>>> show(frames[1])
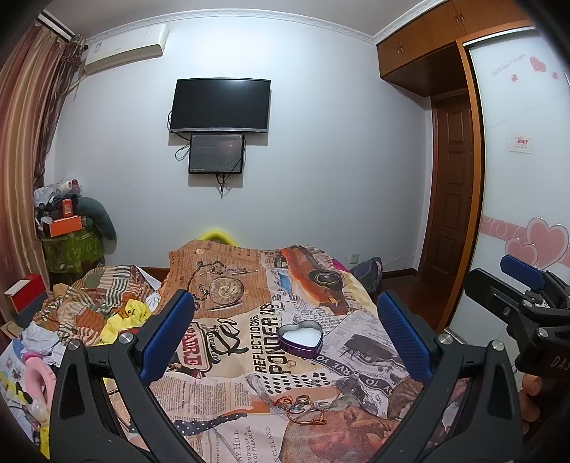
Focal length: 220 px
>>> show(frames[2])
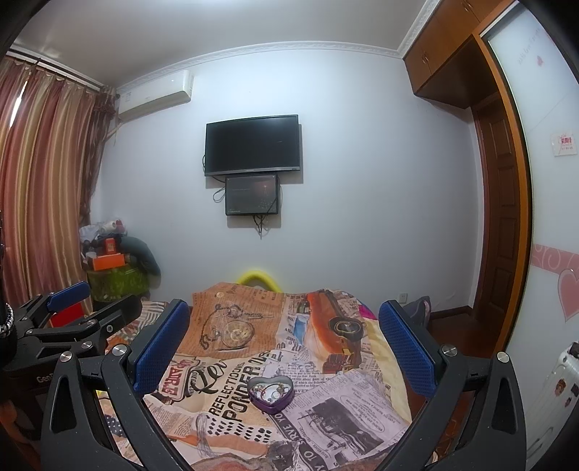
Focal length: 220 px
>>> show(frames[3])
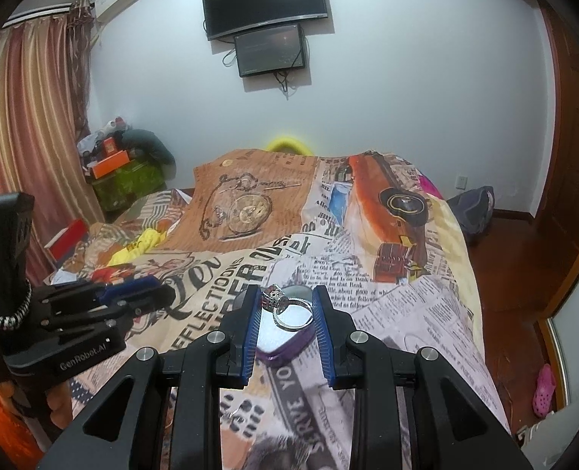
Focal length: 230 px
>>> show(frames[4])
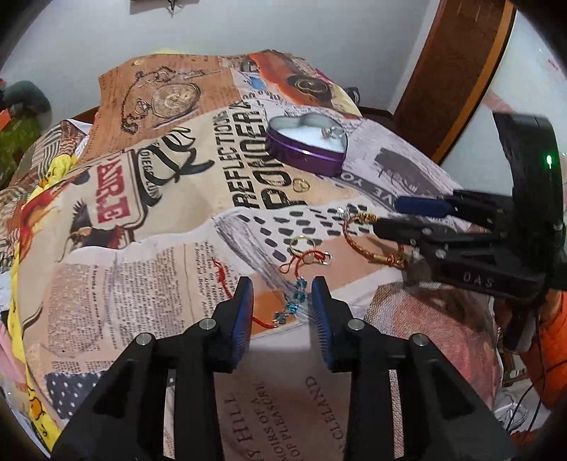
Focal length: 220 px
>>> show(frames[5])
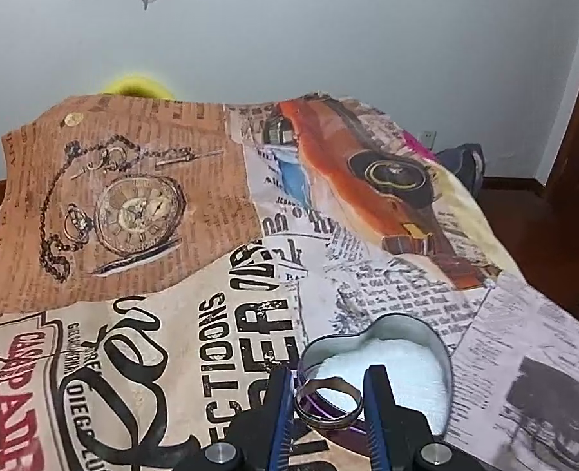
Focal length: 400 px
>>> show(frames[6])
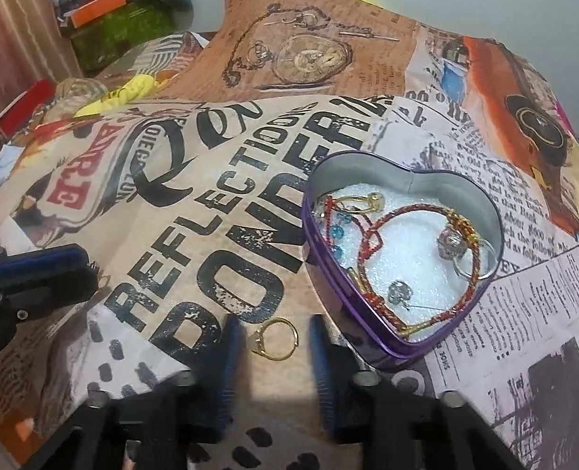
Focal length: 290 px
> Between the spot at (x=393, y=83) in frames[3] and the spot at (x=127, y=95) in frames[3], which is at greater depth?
The more distant is the spot at (x=127, y=95) in frames[3].
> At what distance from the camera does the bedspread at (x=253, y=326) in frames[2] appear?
Depth: 80.7cm.
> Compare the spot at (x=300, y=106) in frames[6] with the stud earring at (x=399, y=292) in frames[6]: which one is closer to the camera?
It looks like the stud earring at (x=399, y=292) in frames[6] is nearer.
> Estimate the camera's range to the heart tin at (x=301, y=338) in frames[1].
Somewhere near 43.0cm.
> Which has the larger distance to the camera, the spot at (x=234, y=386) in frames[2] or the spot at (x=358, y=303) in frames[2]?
The spot at (x=358, y=303) in frames[2] is further.
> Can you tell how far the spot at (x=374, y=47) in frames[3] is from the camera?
Maybe 93.3cm.
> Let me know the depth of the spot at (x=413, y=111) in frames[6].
I'd say 27.3cm.
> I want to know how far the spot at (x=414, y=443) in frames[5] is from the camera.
7.7cm or so.
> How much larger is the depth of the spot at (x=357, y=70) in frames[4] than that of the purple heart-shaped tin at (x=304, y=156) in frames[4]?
The gap is 118.4cm.
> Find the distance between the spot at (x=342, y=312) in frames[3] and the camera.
About 9.7cm from the camera.
